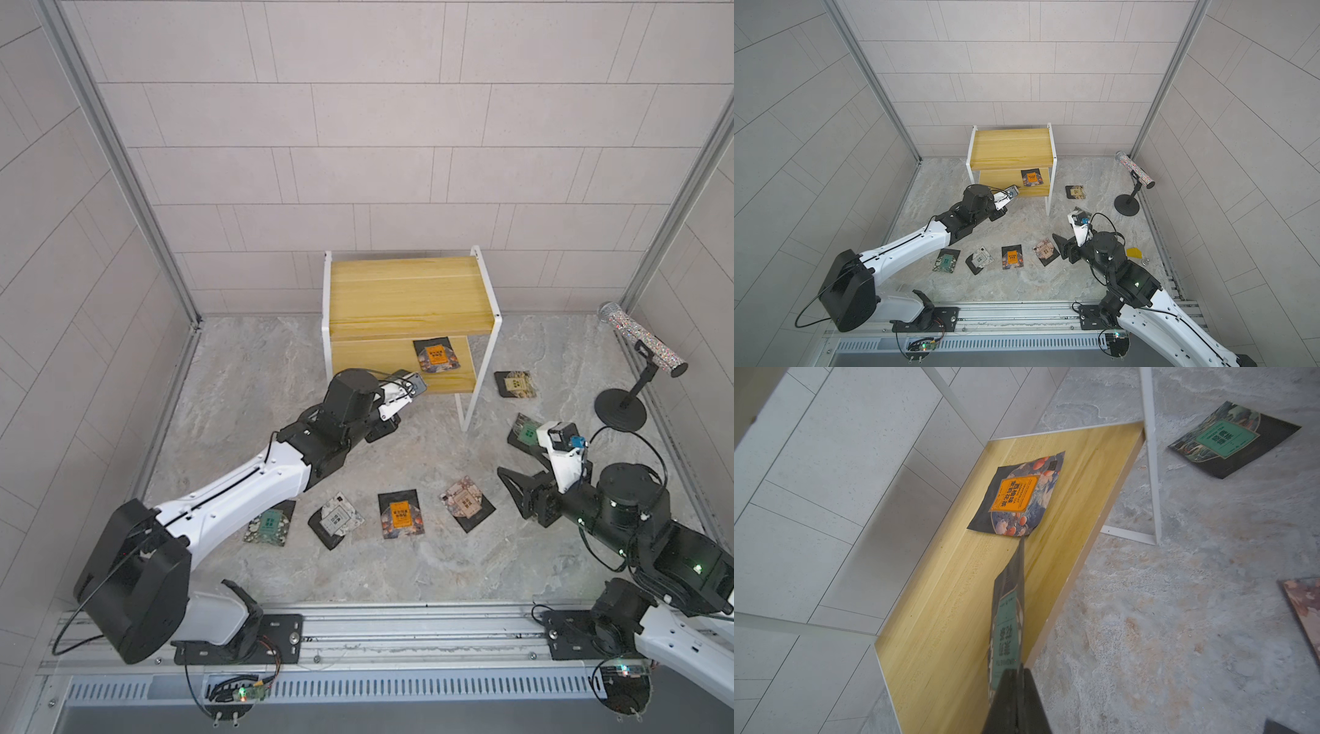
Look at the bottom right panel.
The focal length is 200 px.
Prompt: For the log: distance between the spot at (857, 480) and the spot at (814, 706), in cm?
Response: Close to 50.9 cm.

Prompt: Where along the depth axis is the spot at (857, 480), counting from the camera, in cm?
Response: Roughly 37.4 cm.

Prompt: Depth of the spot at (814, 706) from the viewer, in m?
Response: 0.481 m or so.

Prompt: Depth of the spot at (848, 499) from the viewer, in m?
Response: Somewhere near 0.377 m.

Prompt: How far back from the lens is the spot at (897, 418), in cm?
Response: Somewhere near 37.3 cm.

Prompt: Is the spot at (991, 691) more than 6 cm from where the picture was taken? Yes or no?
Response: Yes

